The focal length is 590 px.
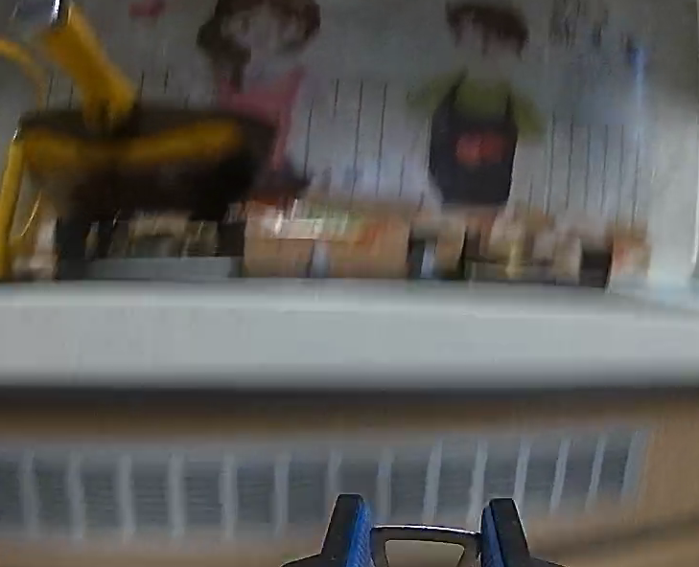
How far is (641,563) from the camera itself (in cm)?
47.4

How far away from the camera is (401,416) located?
1.360 feet

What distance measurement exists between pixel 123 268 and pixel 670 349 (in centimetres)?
51.6

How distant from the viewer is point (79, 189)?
0.541m

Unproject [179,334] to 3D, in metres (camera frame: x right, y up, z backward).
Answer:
(-0.106, -0.030, -0.356)

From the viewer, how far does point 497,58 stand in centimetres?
99.8

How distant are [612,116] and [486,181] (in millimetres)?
313

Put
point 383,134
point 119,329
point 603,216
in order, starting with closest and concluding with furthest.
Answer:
point 119,329 < point 383,134 < point 603,216

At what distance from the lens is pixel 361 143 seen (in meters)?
0.969

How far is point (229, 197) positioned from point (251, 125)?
0.090 m

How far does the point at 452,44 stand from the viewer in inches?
38.60

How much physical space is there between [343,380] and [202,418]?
10.1 centimetres

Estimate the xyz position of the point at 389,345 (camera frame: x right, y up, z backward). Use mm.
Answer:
(26, -40, -383)

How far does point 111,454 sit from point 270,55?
0.741 meters

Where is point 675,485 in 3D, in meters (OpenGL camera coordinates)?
(0.307, -0.187, -0.474)

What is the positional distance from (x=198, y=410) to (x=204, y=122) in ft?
0.914

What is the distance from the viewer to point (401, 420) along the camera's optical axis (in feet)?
1.361

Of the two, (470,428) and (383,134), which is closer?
(470,428)

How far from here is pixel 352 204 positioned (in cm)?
97.6

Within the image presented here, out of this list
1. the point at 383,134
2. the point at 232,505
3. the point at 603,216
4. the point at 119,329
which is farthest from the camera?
the point at 603,216

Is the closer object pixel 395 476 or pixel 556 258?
pixel 395 476

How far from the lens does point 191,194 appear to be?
58.2 cm

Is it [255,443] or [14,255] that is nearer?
[255,443]
